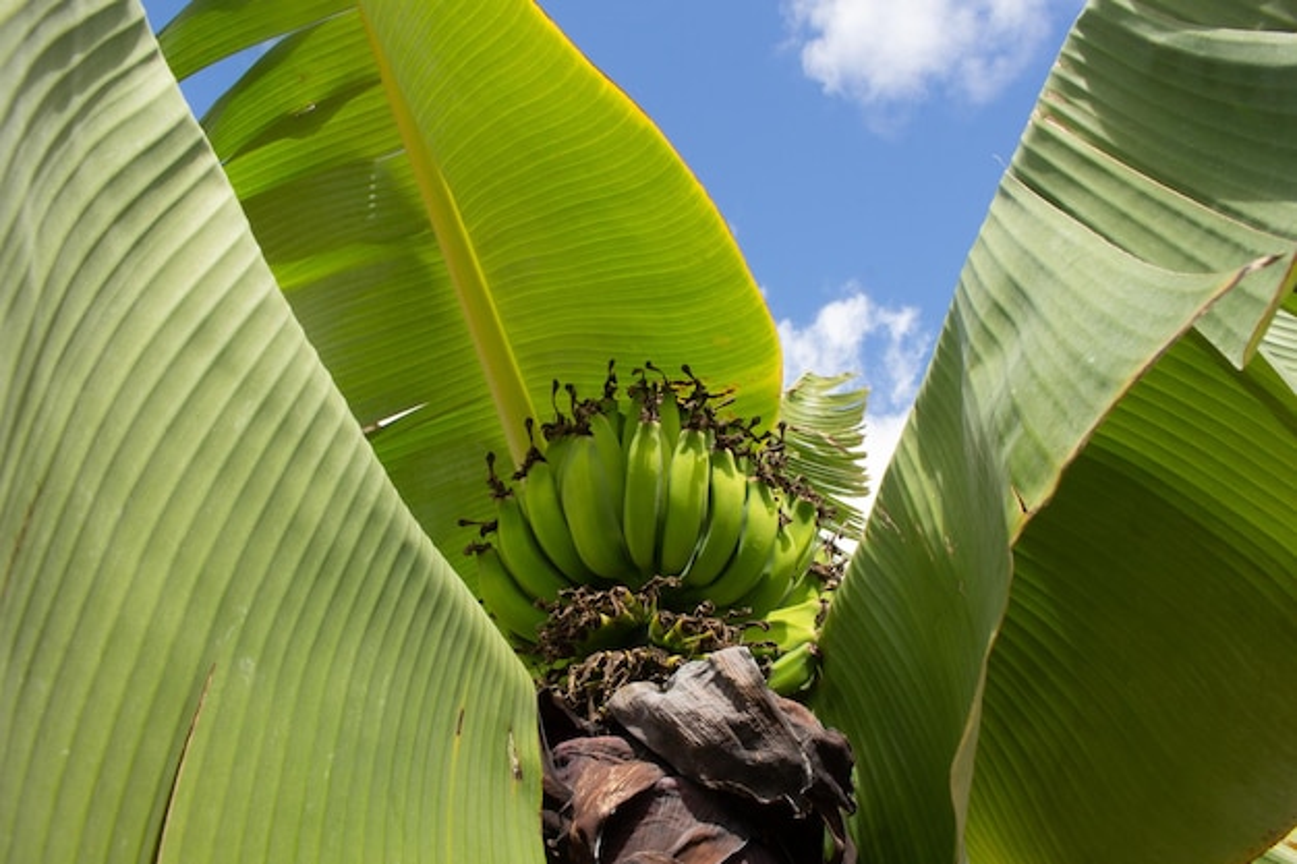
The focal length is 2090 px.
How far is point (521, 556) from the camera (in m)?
1.924
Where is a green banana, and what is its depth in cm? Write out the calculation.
Position in the image: (645, 494)
Edges: (641, 574), (649, 419)
Size in the image = √((649 − 641)² + (574 − 419)²) = 155 px
Physical size ≈ 14.1 cm
Distance from the camera = focal length × physical size ÷ size in the image = 2090 × 14.1 ÷ 155 = 190.1 cm
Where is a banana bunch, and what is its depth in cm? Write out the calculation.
Position in the image: (659, 519)
Edges: (490, 477), (833, 560)
Size in the image = √((833 − 490)² + (560 − 477)²) = 353 px
Physical size ≈ 32.6 cm
Distance from the camera = focal length × physical size ÷ size in the image = 2090 × 32.6 ÷ 353 = 193.0 cm
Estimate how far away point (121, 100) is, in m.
1.338
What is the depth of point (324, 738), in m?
1.333
